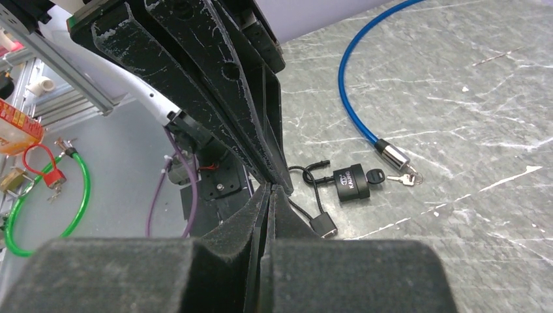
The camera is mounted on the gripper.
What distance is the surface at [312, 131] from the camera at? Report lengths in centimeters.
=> 54.8
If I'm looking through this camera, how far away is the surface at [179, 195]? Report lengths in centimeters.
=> 53.2
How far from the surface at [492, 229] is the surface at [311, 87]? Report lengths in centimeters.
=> 40.5
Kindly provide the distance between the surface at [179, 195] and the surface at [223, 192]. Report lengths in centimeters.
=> 9.3
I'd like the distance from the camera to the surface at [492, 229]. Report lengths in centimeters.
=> 39.5
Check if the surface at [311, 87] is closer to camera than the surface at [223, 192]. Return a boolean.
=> False
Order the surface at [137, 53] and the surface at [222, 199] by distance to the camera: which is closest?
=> surface at [137, 53]
